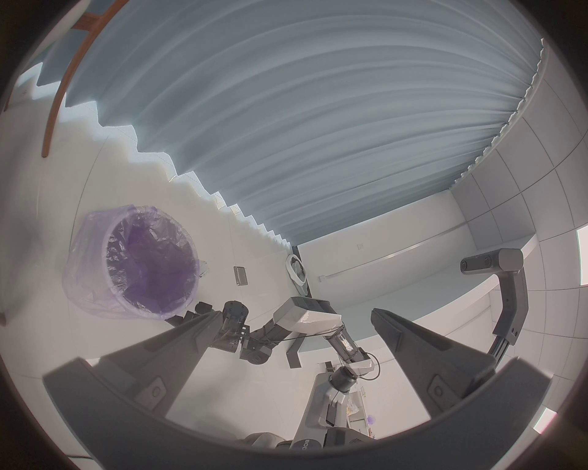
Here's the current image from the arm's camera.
Q: Need depth of the spot at (x=228, y=179) from the camera. Answer in cm. Reply in plain English.
A: Depth: 76.3 centimeters.
Q: Estimate the real-world distance between the spot at (x=251, y=243) and the spot at (x=272, y=251). Answer in cm. Reply in plain English.
A: 39.9 centimeters or so.
Q: How far does the spot at (x=291, y=255) sit from the spot at (x=304, y=375) in cm? Reply in plain English.
A: About 134.6 centimeters, straight-line.
Q: What's the distance from my viewpoint to the spot at (x=367, y=134) in cm? Reply in plain English.
A: Its depth is about 72.2 centimeters.
Q: Okay, the spot at (x=291, y=255) versus the spot at (x=272, y=251): which one's closer to the camera? Reply in plain English.
A: the spot at (x=272, y=251)
Q: please estimate depth for the spot at (x=251, y=243)
Answer in cm. Reply in plain English.
A: Approximately 119.6 centimeters.
Q: Along the viewing direction, how far away is the spot at (x=281, y=370) in cm? Reply in plain English.
A: It's 89.7 centimeters away.
Q: Determine whether the spot at (x=304, y=375) is located at a distance greater than 93 centimeters from the camera. (Y/N)
A: Y
